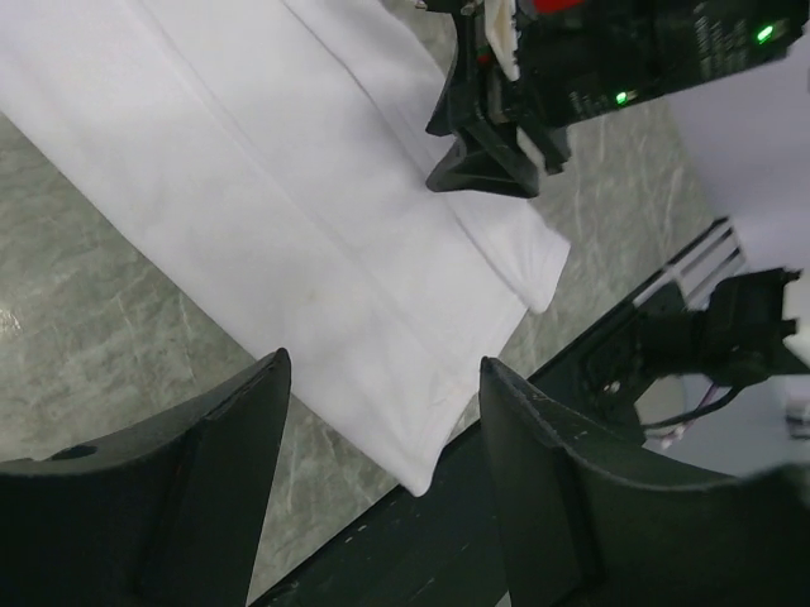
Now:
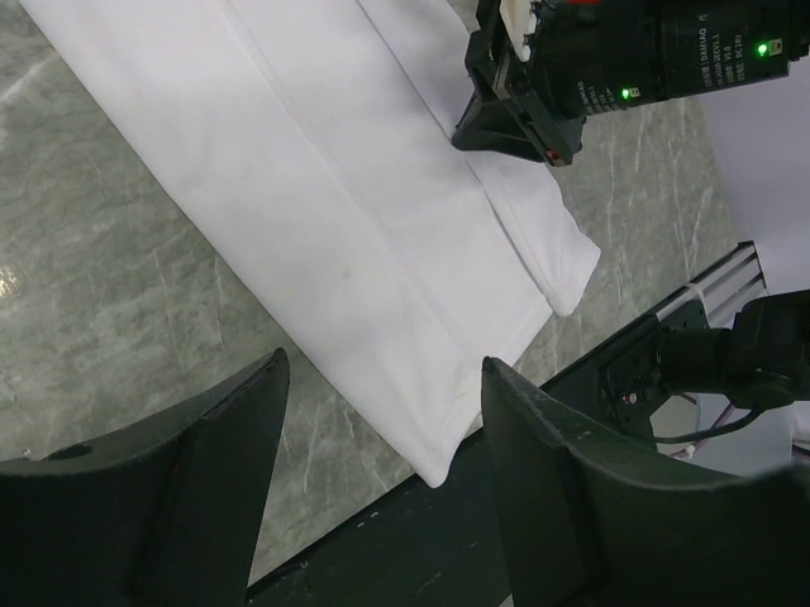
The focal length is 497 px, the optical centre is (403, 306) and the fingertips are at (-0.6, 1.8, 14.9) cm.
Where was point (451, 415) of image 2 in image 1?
[430, 423]
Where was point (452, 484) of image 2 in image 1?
[437, 491]
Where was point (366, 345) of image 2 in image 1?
[339, 364]
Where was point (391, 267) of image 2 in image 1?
[358, 286]
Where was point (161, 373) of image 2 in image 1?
[135, 413]
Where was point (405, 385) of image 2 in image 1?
[381, 398]
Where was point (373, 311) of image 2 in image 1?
[344, 331]
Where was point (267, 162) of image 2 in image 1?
[223, 195]
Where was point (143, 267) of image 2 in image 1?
[107, 312]
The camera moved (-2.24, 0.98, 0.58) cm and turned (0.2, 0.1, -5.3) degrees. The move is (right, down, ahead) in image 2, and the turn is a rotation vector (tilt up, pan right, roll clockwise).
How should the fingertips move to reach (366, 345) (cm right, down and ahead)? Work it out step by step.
In image 1: (339, 364)
Lens distortion: small
With the camera's turn undone = (339, 364) rotated by (-0.2, -0.1, 5.3) degrees = (333, 360)
Parallax in x = 333 - 366 = -33 px
Pixels from centre = 333 - 403 = -70 px
Depth = (focal length * move right - pixels from centre * move ahead) / parallax = (497 * (-2.24) - (-70) * 0.58) / (-33) = (-1113.28 - (-40.6)) / (-33) = -1072.68 / (-33) = 32.5 cm
Right of the camera = (x - centre x) * depth / focal length = (366 - 403) * 32.5 / 497 = -2.4 cm
Down from the camera = (y - centre y) * depth / focal length = (345 - 306) * 32.5 / 497 = 2.6 cm
From the fingertips = (right, down, depth) - fingertips = (-2.4, 2.6, 32.5) - (-0.6, 1.8, 14.9) = (-1.8, 0.8, 17.6) cm
Between the fingers? no
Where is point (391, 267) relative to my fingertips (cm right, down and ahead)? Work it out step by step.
In image 1: (358, 286)
Lens distortion: small
With the camera's turn undone = (358, 286) rotated by (-0.2, -0.1, 5.3) degrees = (359, 284)
Parallax in x = 359 - 391 = -32 px
Pixels from centre = 359 - 403 = -44 px
Depth = (focal length * move right - pixels from centre * move ahead) / parallax = (497 * (-2.24) - (-44) * 0.58) / (-32) = (-1113.28 - (-25.52)) / (-32) = -1087.76 / (-32) = 34.0 cm
Right of the camera = (x - centre x) * depth / focal length = (391 - 403) * 34.0 / 497 = -0.8 cm
Down from the camera = (y - centre y) * depth / focal length = (267 - 306) * 34.0 / 497 = -2.7 cm
From the fingertips = (right, down, depth) - fingertips = (-0.8, -2.7, 34.0) - (-0.6, 1.8, 14.9) = (-0.2, -4.5, 19.1) cm
Between the fingers? no
